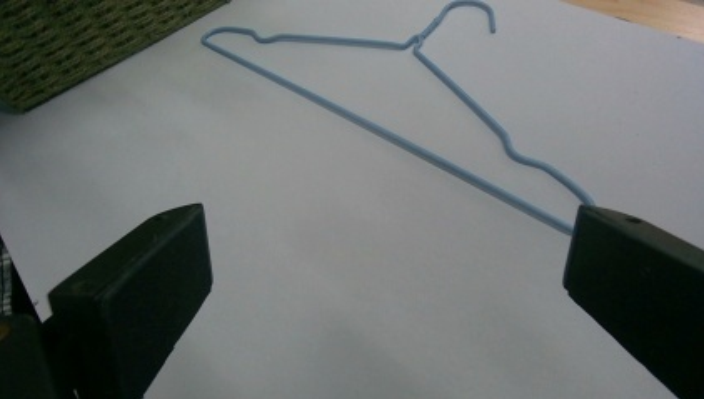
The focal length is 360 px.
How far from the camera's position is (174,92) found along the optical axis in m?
0.337

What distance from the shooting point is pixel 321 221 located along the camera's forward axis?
0.812 ft

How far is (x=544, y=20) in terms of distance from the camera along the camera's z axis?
1.132 feet

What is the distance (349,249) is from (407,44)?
0.215 m

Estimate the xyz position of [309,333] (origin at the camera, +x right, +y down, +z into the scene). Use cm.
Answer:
(-2.4, 7.6, 20.7)

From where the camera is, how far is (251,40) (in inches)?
14.65

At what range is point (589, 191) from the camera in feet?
0.783

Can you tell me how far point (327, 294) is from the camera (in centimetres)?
21.9

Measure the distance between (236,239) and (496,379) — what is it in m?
0.177

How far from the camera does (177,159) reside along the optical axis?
0.291 meters

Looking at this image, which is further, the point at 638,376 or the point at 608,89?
the point at 608,89

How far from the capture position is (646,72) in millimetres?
293

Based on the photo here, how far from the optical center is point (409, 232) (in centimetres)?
23.6

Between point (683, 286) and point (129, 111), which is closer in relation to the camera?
point (683, 286)

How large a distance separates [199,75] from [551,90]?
1.035ft

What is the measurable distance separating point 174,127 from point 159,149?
0.99 inches

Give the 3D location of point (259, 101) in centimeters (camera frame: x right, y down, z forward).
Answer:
(-8.2, -8.7, 32.0)

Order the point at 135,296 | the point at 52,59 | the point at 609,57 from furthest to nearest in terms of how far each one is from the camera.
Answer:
the point at 52,59 > the point at 609,57 > the point at 135,296

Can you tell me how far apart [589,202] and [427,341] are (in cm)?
13.9

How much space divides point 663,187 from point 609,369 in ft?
0.424

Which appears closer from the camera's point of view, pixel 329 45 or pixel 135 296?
pixel 135 296

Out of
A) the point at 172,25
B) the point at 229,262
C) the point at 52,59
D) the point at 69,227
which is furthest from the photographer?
the point at 172,25

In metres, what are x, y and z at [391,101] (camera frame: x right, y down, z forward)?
(0.033, -0.083, 0.304)
